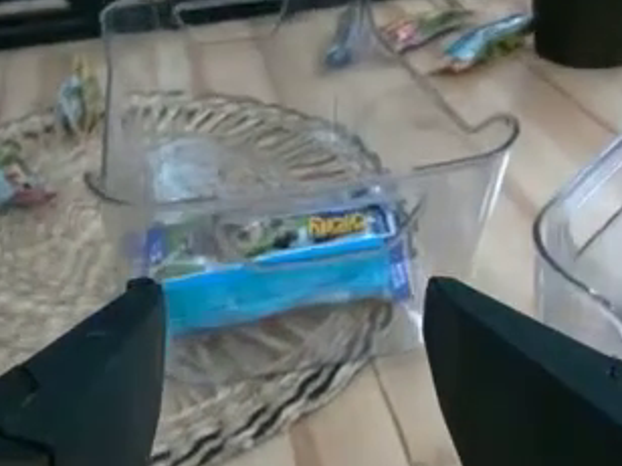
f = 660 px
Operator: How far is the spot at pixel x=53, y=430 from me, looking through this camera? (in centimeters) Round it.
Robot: around 6cm
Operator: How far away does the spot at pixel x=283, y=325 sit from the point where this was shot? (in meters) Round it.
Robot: around 0.32m
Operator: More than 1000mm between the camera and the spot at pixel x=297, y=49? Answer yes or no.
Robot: no
